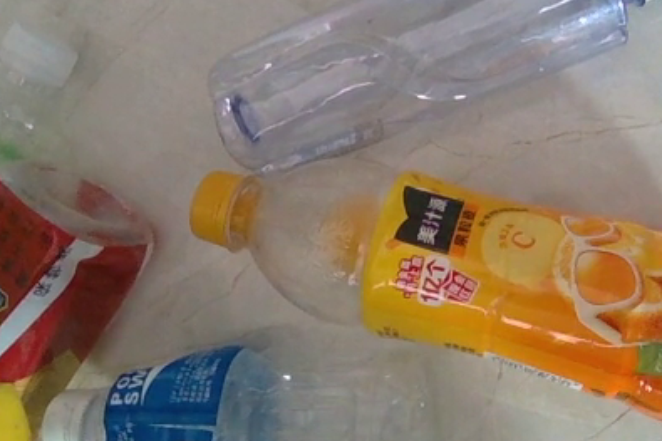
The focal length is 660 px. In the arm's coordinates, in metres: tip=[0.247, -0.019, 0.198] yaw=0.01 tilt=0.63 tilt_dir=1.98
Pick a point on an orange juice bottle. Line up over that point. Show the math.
Orange juice bottle: at (533, 290)
Where the gripper would land: (459, 315)
Offset right in the picture ~ 0.024 m
Offset up in the picture ~ 0.008 m
Picture right, in the arm's axes = (cos(yaw), sin(yaw)) = (cos(0.01), sin(0.01)) = (1.000, 0.010)
Picture up, in the arm's axes = (-sin(yaw), cos(yaw)) = (-0.010, 1.000)
Move = offset right * picture right + offset up * picture up = 0.024 * (1.000, 0.010) + 0.008 * (-0.010, 1.000) = (0.024, 0.008) m
New position = tip + move = (0.247, -0.019) + (0.024, 0.008) = (0.271, -0.011) m
Length of the move = sqrt(0.024**2 + 0.008**2) = 0.025 m
Lined up before moving (within 0.02 m)? 0.025 >= 0.02, so no
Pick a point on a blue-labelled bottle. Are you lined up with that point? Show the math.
Blue-labelled bottle: at (235, 433)
Where the gripper would land: (459, 315)
Offset right in the picture ~ -0.086 m
Offset up in the picture ~ -0.047 m
Picture right, in the arm's axes = (cos(yaw), sin(yaw)) = (cos(0.01), sin(0.01)) = (1.000, 0.010)
Picture up, in the arm's axes = (-sin(yaw), cos(yaw)) = (-0.010, 1.000)
Move = offset right * picture right + offset up * picture up = -0.086 * (1.000, 0.010) + (-0.047) * (-0.010, 1.000) = (-0.086, -0.048) m
New position = tip + move = (0.247, -0.019) + (-0.086, -0.048) = (0.161, -0.067) m
Length of the move = sqrt((-0.086)**2 + (-0.048)**2) = 0.098 m
Lined up (within 0.02 m)? 0.098 >= 0.02, so no
